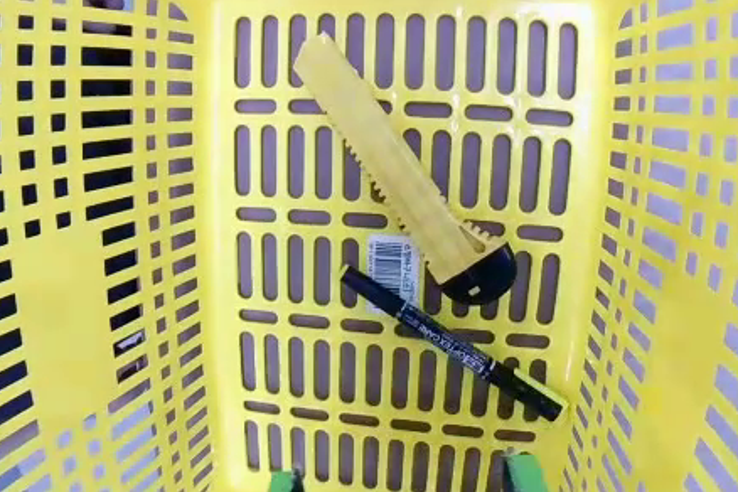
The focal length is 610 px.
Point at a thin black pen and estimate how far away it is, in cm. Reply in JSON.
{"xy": [450, 344], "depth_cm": 28.9}
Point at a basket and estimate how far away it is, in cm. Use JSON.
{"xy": [48, 324], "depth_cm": 20.2}
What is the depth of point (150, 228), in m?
0.257
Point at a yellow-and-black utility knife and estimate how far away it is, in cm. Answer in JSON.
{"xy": [393, 171], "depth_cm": 26.5}
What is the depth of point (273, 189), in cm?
29.3
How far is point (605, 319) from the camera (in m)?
0.250
